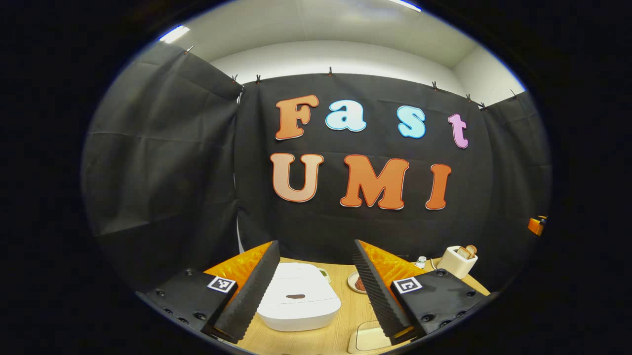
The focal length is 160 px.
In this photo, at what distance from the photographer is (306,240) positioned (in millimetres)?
925

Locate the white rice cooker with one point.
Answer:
(300, 301)

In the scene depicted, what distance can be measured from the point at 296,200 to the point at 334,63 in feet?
3.83

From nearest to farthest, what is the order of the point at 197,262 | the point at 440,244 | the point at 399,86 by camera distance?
1. the point at 197,262
2. the point at 440,244
3. the point at 399,86

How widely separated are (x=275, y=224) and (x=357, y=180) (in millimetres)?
614

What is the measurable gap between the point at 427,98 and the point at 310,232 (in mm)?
1274

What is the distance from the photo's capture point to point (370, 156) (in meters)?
0.82

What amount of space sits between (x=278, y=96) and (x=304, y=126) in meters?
0.36

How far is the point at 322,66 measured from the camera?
90.1cm

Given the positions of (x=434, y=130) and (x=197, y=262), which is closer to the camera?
(x=197, y=262)

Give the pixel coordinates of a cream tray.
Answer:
(364, 339)

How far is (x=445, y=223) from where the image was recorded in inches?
27.47

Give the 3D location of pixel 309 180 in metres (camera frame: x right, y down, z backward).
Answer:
(-0.033, 0.014, -0.908)

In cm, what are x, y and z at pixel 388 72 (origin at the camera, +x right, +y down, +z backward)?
(54.1, -89.3, -81.1)

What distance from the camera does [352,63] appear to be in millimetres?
858

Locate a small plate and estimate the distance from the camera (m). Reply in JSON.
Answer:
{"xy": [357, 282], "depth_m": 0.575}

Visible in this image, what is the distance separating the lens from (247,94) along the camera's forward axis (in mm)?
996

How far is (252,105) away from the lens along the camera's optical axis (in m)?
1.00

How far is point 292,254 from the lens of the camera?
0.96 metres

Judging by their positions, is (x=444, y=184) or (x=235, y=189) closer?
(x=444, y=184)
